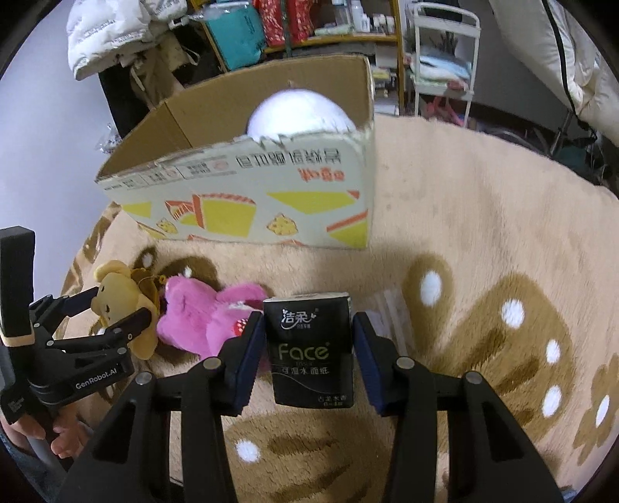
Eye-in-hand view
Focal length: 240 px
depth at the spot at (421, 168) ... 21.9 centimeters
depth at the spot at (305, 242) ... 19.5 centimeters
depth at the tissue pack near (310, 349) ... 11.2 centimeters
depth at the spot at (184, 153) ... 11.8 centimeters
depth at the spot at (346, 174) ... 12.0 centimeters
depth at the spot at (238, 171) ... 12.9 centimeters
